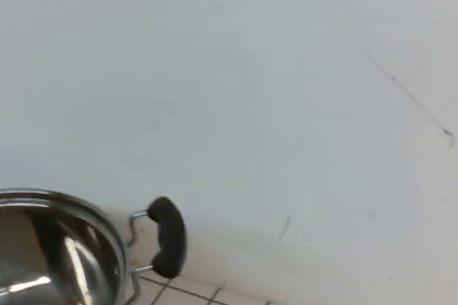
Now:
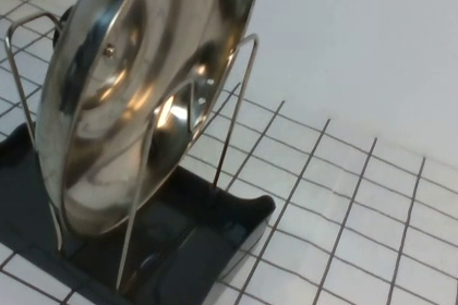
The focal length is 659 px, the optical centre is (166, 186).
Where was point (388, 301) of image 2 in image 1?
out of view
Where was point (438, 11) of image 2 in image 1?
out of view
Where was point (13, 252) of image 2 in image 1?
out of view
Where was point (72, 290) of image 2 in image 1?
out of view
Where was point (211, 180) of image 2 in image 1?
out of view
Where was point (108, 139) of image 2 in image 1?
out of view
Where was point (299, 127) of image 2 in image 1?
out of view
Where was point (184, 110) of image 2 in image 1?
out of view
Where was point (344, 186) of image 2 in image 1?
out of view
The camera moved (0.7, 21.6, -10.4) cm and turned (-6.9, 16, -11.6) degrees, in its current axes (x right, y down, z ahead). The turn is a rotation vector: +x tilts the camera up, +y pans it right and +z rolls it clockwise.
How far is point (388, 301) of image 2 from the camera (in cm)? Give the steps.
Match in image 1: out of view, so can't triangulate
Depth ≈ 49.1 cm
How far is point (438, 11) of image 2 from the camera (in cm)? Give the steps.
Match in image 1: out of view, so can't triangulate
Depth ≈ 57.6 cm
